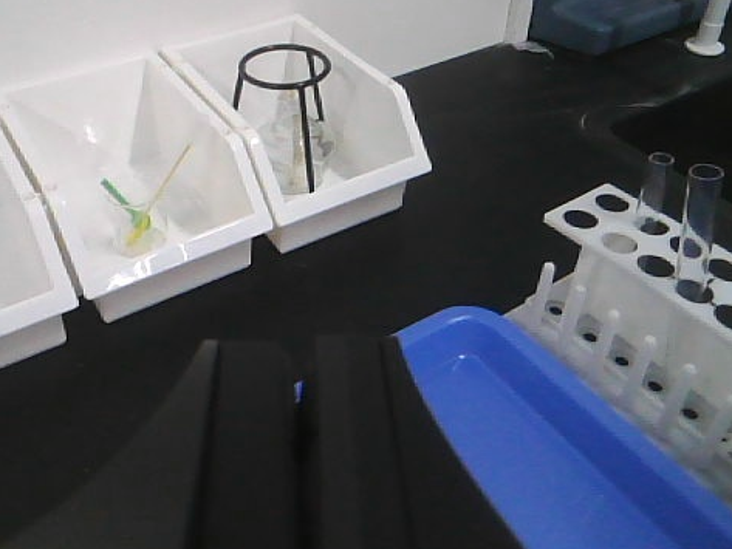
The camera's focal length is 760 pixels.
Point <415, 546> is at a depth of 7.9 centimetres.
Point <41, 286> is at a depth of 54.5 centimetres.
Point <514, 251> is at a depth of 67.7 centimetres.
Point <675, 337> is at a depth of 51.2 centimetres.
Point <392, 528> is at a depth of 8.2 centimetres.
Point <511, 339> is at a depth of 55.6 centimetres.
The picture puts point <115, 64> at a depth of 68.0 centimetres.
